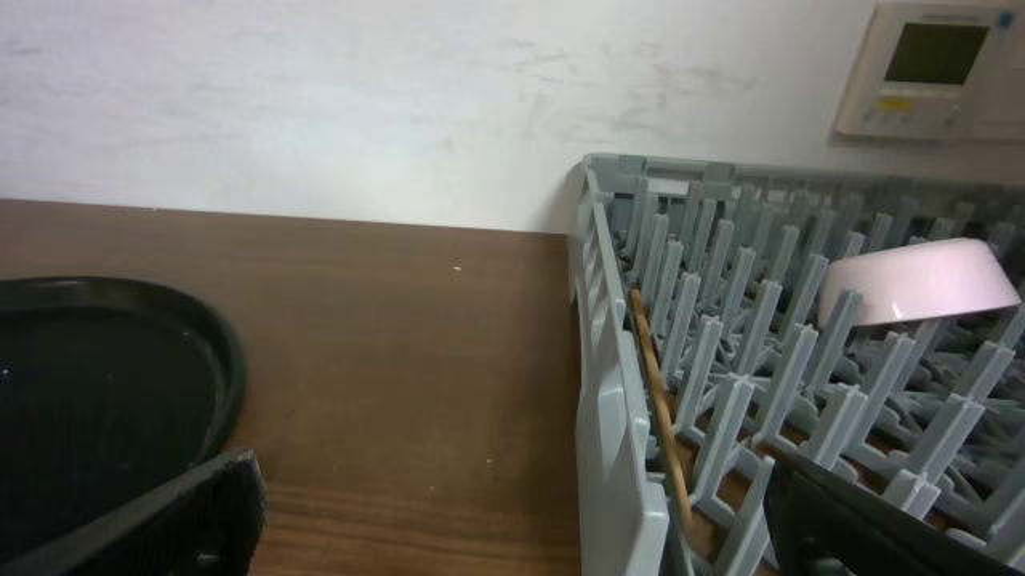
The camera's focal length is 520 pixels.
What's the minimum gripper opening that fits around the white bowl located at x=934, y=279, in m? Return JSON. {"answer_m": 0.049}
